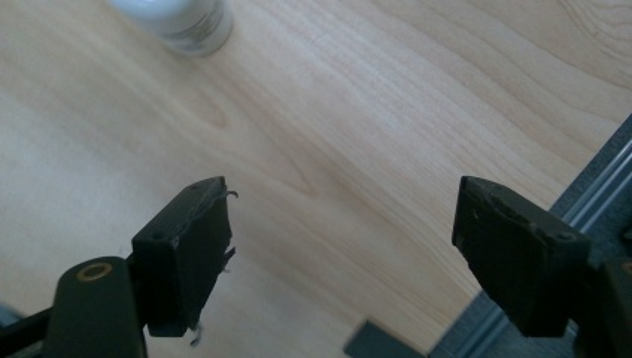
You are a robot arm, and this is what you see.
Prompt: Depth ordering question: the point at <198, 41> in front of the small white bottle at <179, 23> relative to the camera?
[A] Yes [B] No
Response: B

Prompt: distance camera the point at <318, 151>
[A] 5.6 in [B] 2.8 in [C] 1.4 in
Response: A

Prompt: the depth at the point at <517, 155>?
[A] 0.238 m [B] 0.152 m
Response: B

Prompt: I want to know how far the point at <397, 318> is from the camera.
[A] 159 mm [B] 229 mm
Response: A

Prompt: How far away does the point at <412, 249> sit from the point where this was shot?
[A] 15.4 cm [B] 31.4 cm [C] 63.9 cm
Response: A

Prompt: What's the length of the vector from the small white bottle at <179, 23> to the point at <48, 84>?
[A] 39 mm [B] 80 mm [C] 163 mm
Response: B

